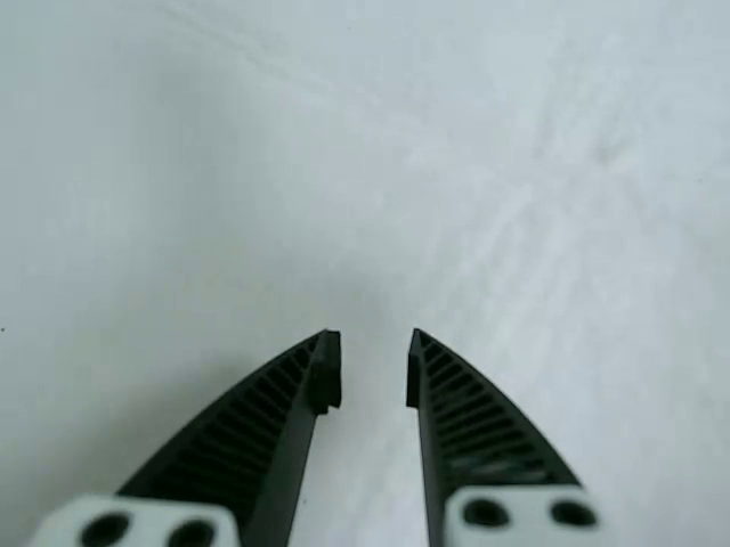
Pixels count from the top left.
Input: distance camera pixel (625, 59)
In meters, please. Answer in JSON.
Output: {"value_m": 0.173}
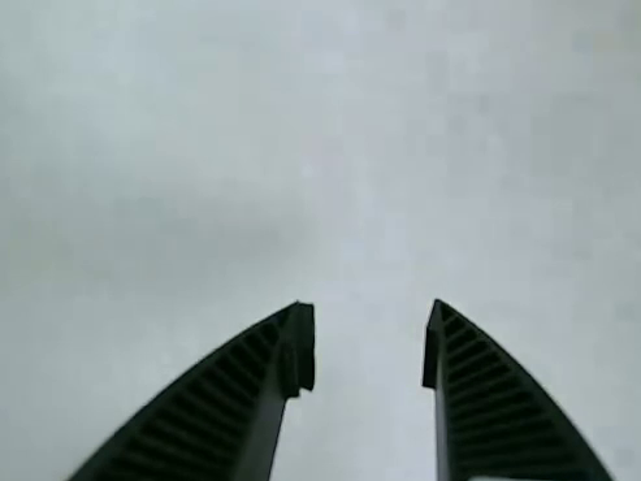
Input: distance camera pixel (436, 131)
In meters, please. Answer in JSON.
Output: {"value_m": 0.162}
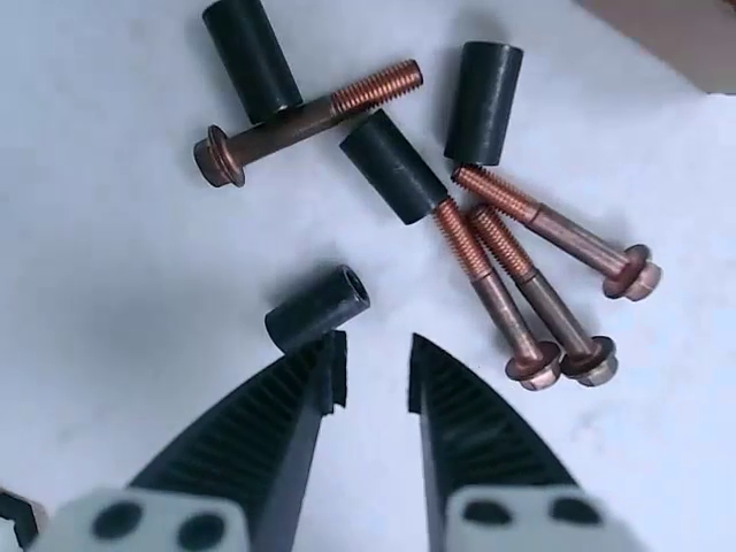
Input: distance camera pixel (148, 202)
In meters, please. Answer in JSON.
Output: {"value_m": 0.179}
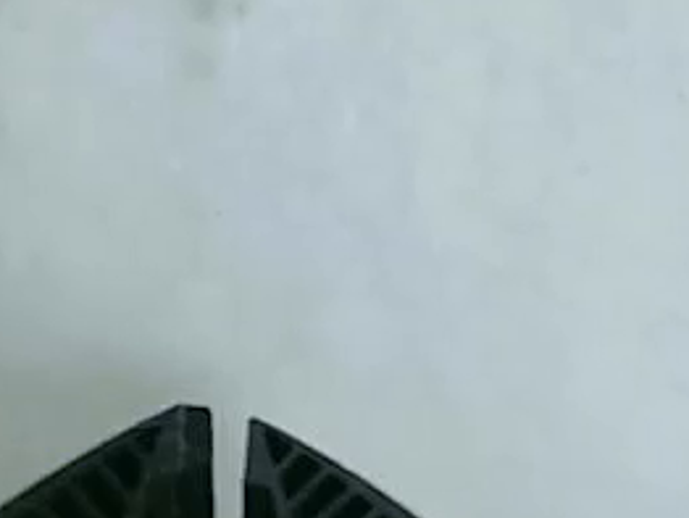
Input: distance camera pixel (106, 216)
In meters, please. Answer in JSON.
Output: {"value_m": 0.147}
